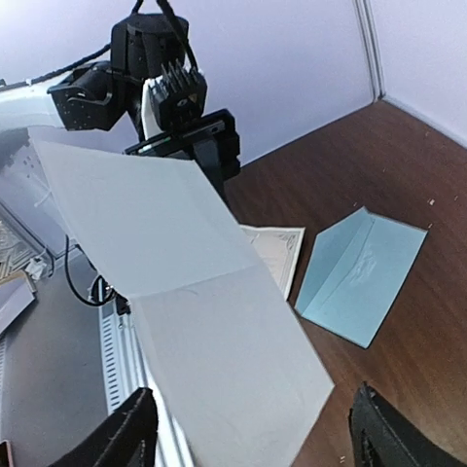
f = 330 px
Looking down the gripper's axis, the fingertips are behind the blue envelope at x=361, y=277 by 34.8 cm.
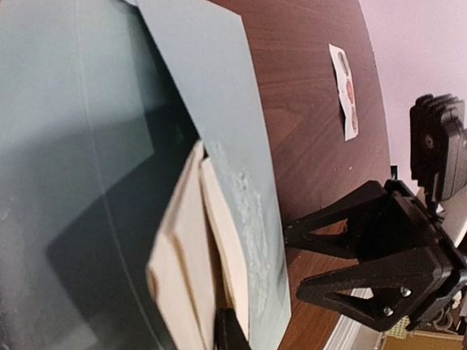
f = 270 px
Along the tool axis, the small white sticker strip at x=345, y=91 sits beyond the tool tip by 24.6 cm.
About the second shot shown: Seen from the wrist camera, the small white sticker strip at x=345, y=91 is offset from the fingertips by 15.3 cm to the right.
